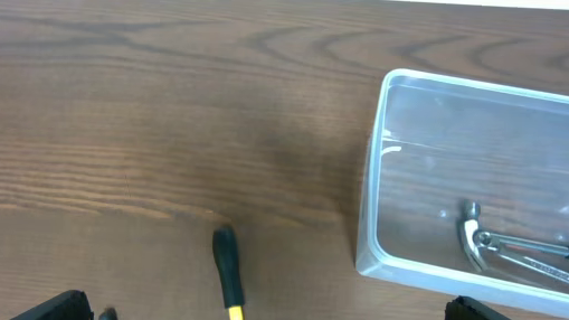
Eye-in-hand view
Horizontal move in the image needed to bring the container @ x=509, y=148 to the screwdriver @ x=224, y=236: left.
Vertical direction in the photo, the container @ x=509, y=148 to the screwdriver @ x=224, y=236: down.
